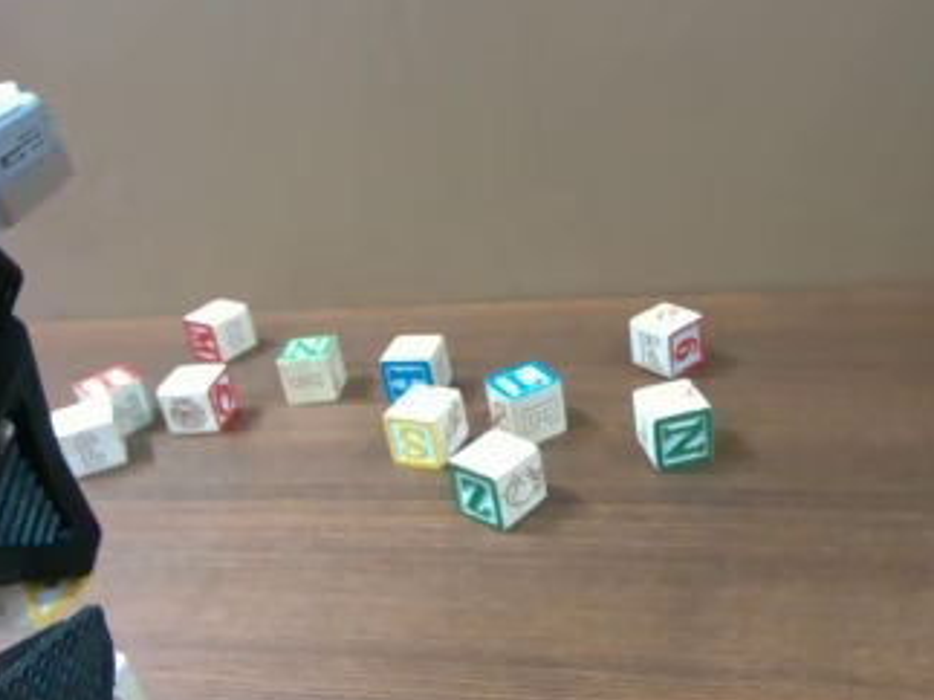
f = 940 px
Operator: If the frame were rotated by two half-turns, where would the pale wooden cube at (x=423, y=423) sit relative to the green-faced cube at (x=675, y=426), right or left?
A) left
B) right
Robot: A)
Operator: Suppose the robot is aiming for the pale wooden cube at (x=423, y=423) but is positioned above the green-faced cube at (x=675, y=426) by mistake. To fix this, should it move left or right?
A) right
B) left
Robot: B)
